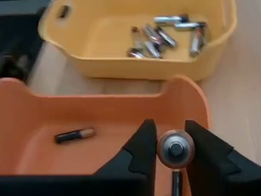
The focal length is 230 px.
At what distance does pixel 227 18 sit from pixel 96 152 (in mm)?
187

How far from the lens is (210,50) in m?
0.199

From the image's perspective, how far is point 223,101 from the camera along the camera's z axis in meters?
0.243

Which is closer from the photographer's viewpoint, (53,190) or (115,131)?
(53,190)

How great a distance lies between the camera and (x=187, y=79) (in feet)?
0.581

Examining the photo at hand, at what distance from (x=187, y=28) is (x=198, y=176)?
0.258m

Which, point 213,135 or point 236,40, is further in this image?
point 236,40

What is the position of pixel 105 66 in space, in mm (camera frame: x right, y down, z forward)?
(-26, -35, 249)

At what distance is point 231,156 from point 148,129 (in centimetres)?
3.5

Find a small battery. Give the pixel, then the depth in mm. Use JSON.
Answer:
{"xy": [174, 147], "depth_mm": 78}

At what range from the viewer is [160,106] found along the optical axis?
21.2 cm

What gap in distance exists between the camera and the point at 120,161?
2.66 inches

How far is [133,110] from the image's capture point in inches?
8.77

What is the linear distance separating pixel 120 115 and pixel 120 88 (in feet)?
0.181

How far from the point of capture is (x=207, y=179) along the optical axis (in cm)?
6.9

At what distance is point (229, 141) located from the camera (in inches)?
8.64

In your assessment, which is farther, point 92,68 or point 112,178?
point 92,68

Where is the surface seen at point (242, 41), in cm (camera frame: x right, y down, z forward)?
(14.4, -7.3, 27.9)
